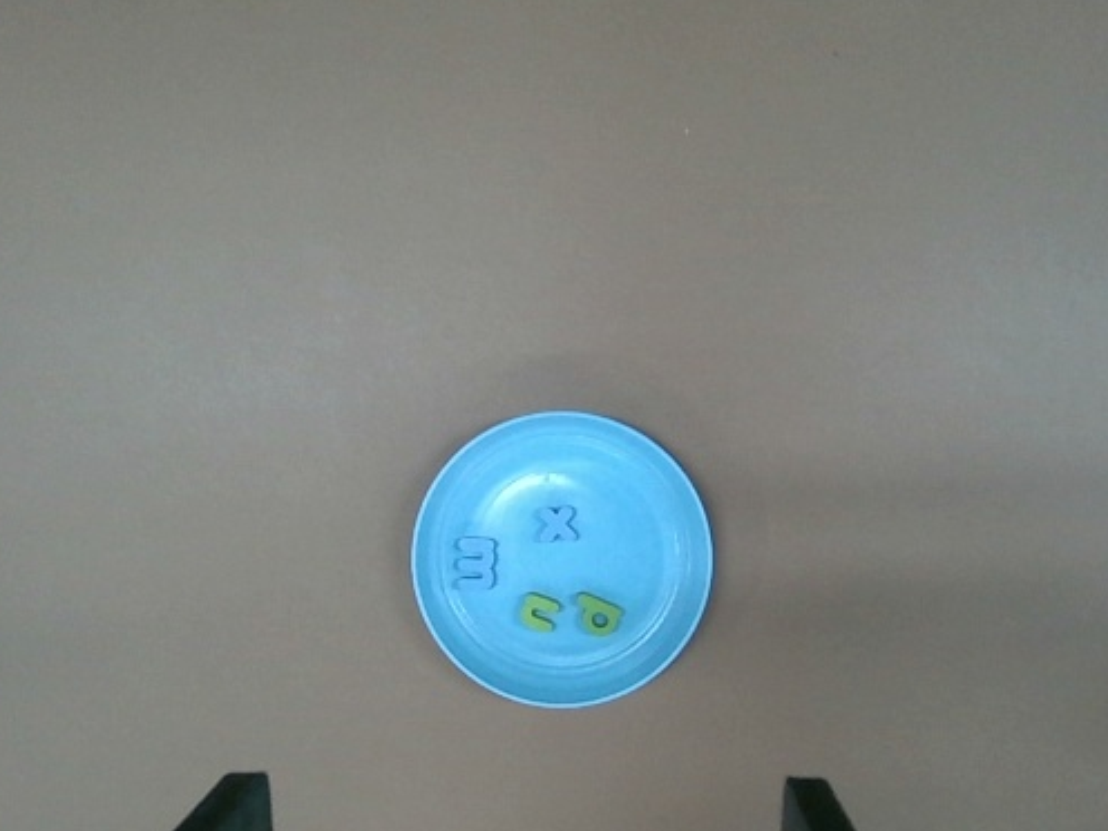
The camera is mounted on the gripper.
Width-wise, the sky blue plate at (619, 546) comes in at 201 mm.
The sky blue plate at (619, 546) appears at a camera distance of 597 mm.
